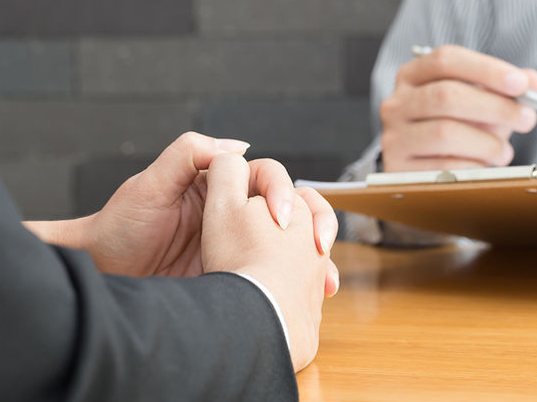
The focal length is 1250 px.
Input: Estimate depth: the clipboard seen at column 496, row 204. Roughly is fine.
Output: 809mm.
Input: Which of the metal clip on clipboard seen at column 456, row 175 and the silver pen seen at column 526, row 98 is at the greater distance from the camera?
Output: The silver pen.
